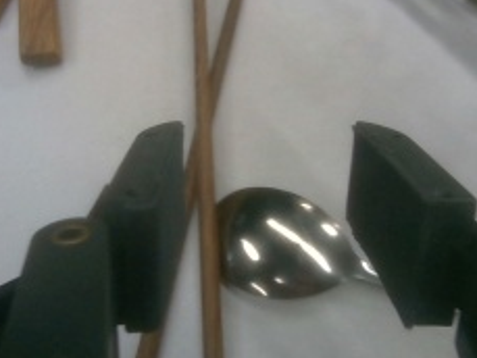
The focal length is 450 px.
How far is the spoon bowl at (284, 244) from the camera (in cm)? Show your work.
Real span ≈ 3.5 cm
Opposite edges: (295, 194), (300, 296)
Span in pixels = √((300 - 295)² + (296 - 194)²) = 102 px
Distance = focal length · real span / span in pixels = 450 · 3.5 / 102 = 15.4 cm
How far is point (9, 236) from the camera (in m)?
0.164
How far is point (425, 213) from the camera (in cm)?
7.2
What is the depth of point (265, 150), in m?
0.175
